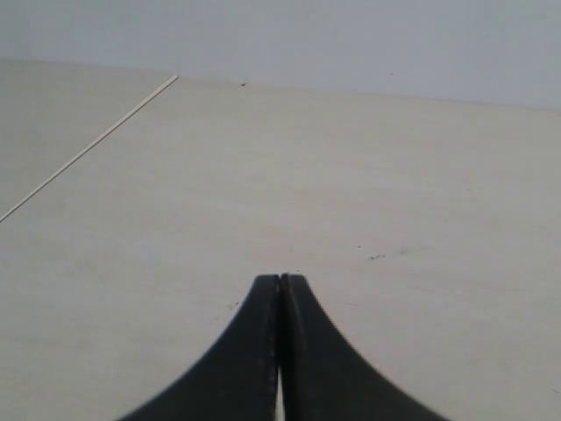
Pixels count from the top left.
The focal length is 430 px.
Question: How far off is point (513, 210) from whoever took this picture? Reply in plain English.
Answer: Point (513, 210) appears at a camera distance of 41.9 centimetres.

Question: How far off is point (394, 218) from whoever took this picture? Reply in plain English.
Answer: Point (394, 218) appears at a camera distance of 41.2 centimetres.

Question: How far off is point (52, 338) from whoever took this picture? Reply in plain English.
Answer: Point (52, 338) appears at a camera distance of 31.1 centimetres.

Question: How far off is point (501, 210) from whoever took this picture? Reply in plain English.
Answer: Point (501, 210) appears at a camera distance of 41.8 centimetres.

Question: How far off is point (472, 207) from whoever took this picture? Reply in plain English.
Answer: Point (472, 207) appears at a camera distance of 42.3 centimetres.

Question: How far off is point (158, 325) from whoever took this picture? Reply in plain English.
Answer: Point (158, 325) appears at a camera distance of 31.8 centimetres.

